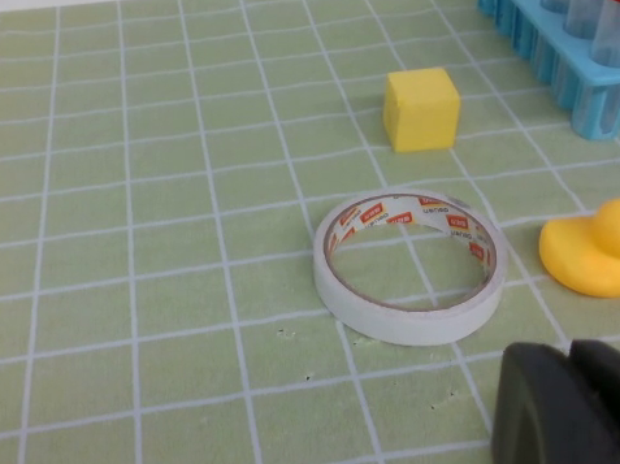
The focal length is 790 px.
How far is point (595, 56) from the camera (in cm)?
47.7
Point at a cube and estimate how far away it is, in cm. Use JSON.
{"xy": [421, 103], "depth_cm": 48.2}
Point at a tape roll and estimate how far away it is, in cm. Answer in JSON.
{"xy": [378, 320], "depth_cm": 37.9}
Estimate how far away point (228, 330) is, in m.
0.395
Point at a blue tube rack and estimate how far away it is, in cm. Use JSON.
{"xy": [603, 99], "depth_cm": 48.4}
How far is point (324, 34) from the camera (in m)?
0.629
